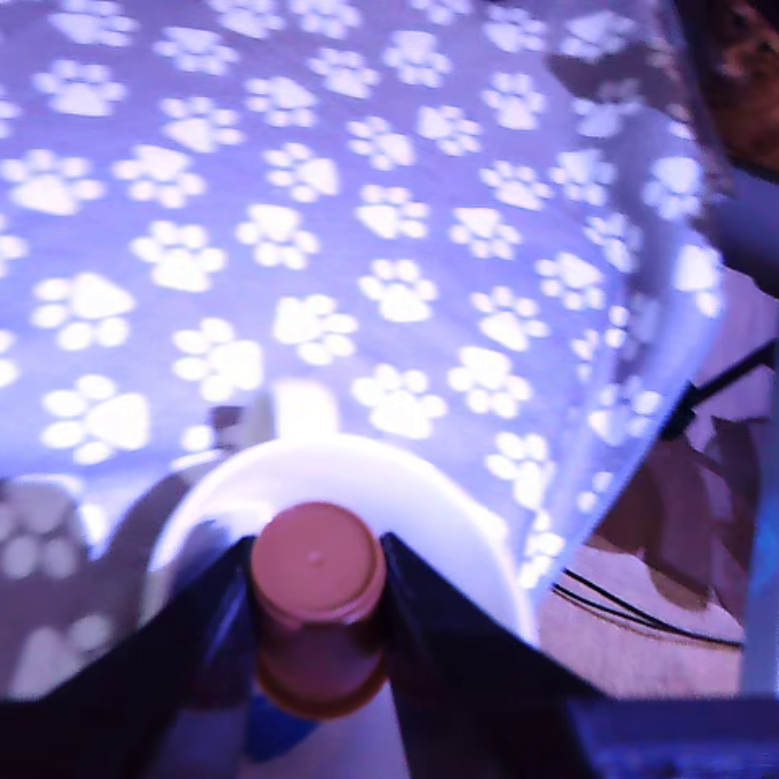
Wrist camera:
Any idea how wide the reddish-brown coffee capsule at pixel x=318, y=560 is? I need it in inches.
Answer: 0.6 in
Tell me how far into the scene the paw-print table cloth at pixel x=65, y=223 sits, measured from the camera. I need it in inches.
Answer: 10.4 in
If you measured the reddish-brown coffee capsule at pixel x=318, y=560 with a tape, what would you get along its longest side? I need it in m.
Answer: 0.035 m
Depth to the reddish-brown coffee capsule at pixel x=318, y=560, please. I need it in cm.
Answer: 10.6 cm
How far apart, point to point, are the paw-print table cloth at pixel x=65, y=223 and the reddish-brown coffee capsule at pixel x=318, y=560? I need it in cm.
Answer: 20.0 cm
